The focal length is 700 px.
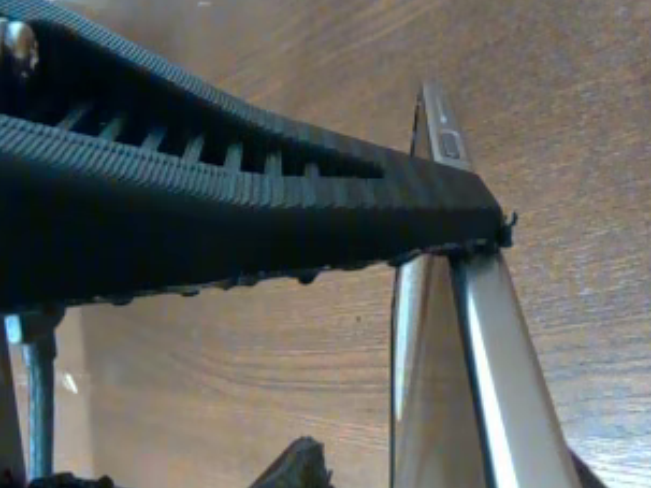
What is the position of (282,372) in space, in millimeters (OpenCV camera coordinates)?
(-23, 74, 414)

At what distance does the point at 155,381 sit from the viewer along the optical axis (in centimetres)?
60.2

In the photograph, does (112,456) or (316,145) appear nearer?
(316,145)

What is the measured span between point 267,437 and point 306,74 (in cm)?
21.6

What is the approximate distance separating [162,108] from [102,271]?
3.3cm

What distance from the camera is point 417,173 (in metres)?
0.09

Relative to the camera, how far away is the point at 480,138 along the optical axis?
26.6cm

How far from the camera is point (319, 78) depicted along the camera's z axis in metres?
0.37

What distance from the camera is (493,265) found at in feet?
0.30

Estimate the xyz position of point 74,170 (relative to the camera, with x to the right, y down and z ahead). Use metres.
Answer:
(-0.023, -0.007, 0.068)

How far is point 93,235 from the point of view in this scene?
2.78 inches

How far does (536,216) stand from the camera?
24.4cm

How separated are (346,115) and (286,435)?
19.0 cm

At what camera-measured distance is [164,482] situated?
0.60 m

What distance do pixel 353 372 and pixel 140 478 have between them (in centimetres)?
37.4

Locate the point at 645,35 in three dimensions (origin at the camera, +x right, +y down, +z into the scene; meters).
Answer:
(0.099, -0.065, 0.202)

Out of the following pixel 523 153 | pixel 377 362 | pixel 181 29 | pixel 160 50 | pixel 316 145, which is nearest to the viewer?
pixel 316 145

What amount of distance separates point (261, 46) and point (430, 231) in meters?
0.36

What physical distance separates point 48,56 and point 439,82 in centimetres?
20.9

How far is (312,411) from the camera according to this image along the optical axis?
38.7cm

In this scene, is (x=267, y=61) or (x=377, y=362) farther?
(x=267, y=61)

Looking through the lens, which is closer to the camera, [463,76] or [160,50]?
[463,76]

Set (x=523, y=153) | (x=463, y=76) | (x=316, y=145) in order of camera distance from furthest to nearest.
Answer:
(x=463, y=76)
(x=523, y=153)
(x=316, y=145)
